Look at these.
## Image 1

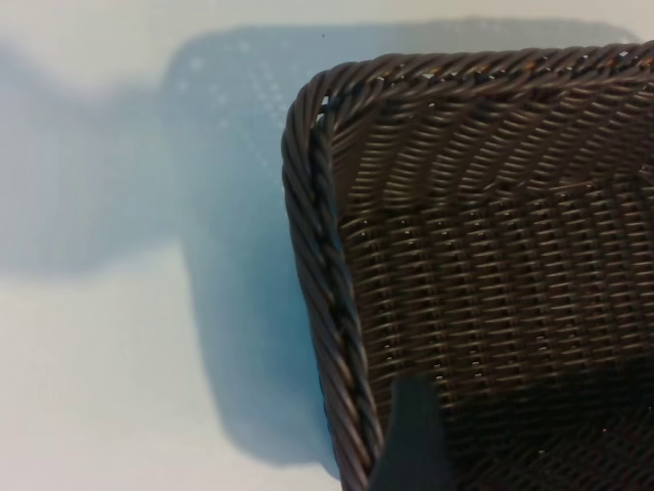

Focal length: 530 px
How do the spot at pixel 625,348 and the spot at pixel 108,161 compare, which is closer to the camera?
The spot at pixel 108,161.
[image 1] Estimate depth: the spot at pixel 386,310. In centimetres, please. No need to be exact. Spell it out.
Nineteen centimetres.
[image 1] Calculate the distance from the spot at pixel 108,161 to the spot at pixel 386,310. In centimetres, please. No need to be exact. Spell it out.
Eleven centimetres.
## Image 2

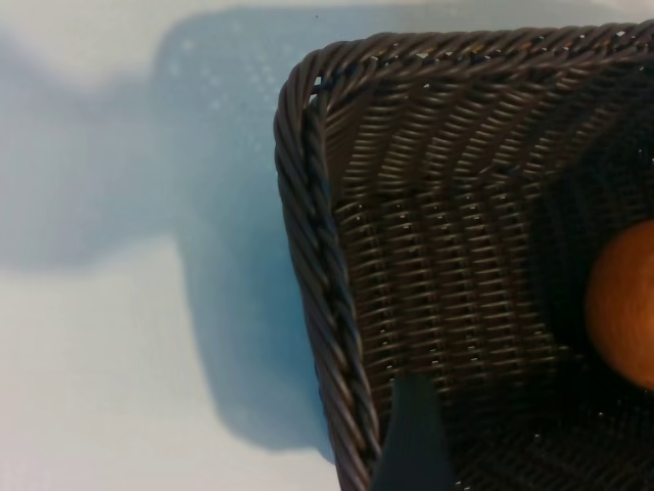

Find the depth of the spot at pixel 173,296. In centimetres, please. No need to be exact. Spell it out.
Nineteen centimetres.
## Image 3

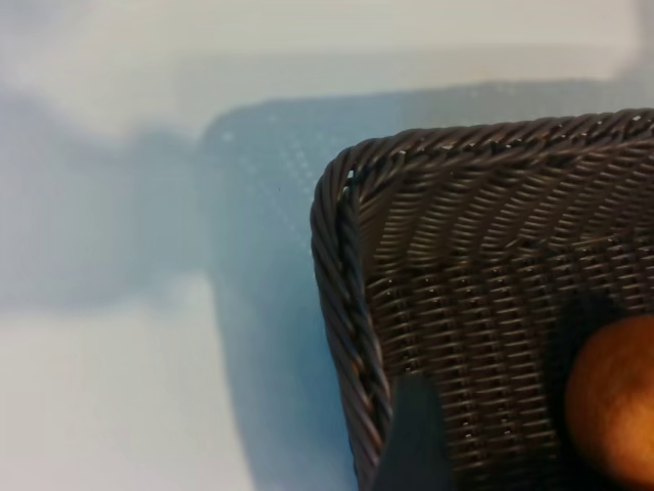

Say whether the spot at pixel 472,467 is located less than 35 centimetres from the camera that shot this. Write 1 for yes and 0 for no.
1
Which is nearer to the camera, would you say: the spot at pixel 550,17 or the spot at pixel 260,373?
The spot at pixel 260,373.
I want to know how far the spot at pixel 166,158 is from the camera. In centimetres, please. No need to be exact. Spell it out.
Twenty centimetres.
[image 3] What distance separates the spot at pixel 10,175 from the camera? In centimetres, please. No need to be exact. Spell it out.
Nineteen centimetres.
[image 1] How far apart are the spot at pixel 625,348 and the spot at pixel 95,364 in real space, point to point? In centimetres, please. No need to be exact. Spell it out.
Twenty-one centimetres.
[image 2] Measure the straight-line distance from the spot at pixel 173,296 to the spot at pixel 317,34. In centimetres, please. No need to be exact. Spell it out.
Eleven centimetres.
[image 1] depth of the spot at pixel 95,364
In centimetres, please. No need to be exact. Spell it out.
Eighteen centimetres.
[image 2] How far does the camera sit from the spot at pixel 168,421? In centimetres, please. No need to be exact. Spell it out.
Nineteen centimetres.
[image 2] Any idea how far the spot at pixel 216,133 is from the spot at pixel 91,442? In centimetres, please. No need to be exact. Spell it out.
Twelve centimetres.
